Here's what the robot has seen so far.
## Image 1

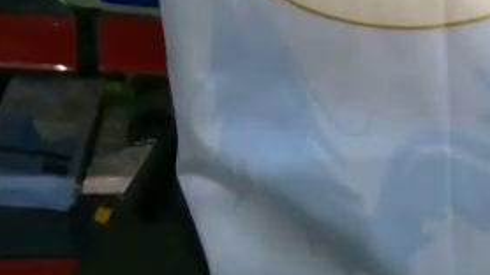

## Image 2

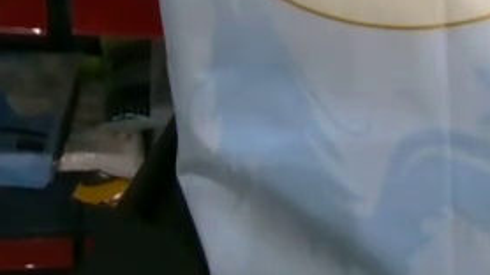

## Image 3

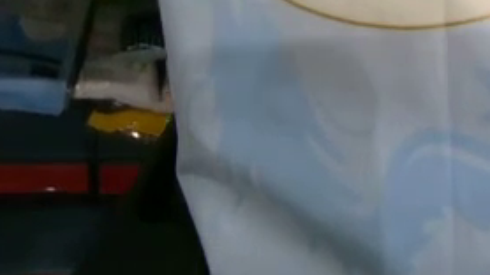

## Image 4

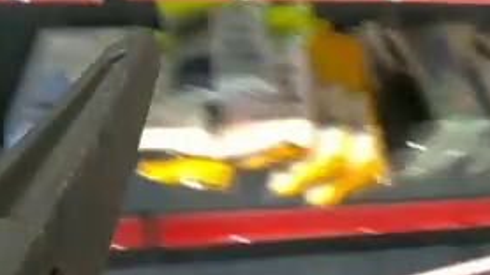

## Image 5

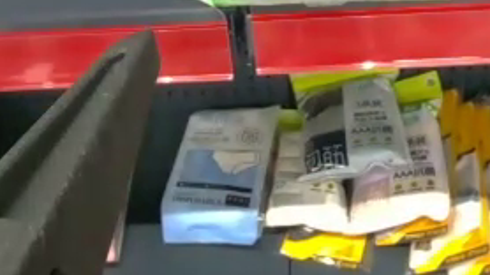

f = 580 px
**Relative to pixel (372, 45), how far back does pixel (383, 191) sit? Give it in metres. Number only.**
0.312

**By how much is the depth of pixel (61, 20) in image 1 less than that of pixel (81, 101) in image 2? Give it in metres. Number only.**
0.351

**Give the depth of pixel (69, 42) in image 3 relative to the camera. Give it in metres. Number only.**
0.734

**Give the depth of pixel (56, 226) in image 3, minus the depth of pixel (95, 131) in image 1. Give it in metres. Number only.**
0.274

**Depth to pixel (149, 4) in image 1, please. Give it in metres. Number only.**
0.406

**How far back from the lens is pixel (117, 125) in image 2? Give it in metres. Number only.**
0.751

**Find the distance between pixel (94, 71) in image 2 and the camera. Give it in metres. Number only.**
0.790

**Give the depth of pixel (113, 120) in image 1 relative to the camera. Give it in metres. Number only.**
0.804

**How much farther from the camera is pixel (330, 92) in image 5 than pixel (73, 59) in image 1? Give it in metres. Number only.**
0.323

